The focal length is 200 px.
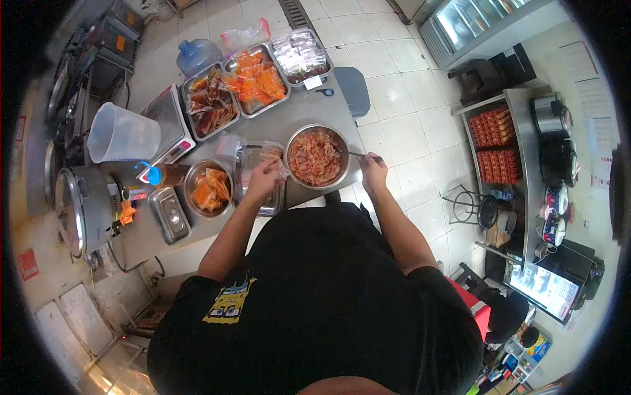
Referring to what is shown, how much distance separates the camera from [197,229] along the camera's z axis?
0.708 meters

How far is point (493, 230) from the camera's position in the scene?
53.86 inches

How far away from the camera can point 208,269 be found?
0.410m

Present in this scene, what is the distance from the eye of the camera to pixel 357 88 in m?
1.064

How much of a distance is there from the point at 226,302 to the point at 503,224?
7.063ft

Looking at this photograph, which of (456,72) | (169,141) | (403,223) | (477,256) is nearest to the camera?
(403,223)

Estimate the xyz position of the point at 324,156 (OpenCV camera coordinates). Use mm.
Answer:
(20, -128, 673)

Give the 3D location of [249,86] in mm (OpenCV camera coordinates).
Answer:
(-261, -410, 654)

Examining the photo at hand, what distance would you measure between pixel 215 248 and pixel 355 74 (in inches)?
46.74

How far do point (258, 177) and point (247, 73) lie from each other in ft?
1.438

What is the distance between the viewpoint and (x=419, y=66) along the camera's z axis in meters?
1.476

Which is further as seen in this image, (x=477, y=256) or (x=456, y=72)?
(x=477, y=256)

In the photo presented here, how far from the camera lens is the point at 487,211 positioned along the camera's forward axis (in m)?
1.157

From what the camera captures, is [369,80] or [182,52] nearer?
[182,52]

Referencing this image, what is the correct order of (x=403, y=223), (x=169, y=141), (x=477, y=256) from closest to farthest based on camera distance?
(x=403, y=223) < (x=169, y=141) < (x=477, y=256)

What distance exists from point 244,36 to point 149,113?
0.864 meters

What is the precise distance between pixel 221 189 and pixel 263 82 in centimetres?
40.7

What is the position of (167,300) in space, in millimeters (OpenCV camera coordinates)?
(-1353, 951, 1244)

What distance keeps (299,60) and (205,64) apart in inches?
21.15

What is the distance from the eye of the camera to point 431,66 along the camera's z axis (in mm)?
1466

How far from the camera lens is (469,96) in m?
1.418

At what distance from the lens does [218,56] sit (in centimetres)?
80.2
